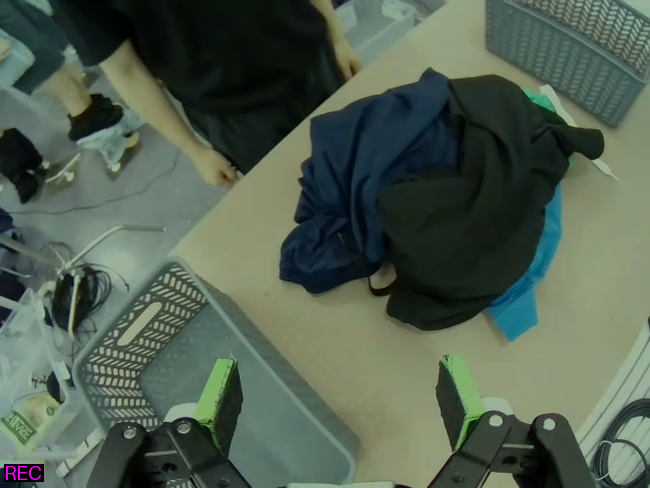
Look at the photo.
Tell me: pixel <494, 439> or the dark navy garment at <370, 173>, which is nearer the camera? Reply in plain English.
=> Between pixel <494, 439> and the dark navy garment at <370, 173>, the one more in the foreground is pixel <494, 439>.
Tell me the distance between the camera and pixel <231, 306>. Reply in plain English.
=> The depth at pixel <231, 306> is 43.2 cm.
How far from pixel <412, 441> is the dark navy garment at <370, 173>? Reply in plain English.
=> From the dark navy garment at <370, 173> to pixel <412, 441> it is 30.7 cm.
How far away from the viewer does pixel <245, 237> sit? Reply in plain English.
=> The distance from the camera to pixel <245, 237> is 52.2 cm.
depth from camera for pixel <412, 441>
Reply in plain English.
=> The distance between the lens and pixel <412, 441> is 38.2 cm.
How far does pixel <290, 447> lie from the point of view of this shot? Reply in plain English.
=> The photo places pixel <290, 447> at a depth of 40.6 cm.
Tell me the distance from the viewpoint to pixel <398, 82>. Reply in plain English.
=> In camera coordinates, pixel <398, 82> has a depth of 56.1 cm.
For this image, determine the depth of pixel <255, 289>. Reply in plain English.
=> Pixel <255, 289> lies at roughly 49.1 cm from the camera.
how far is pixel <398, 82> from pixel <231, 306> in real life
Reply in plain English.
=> Going straight from pixel <231, 306> to pixel <398, 82> covers 43.3 cm.
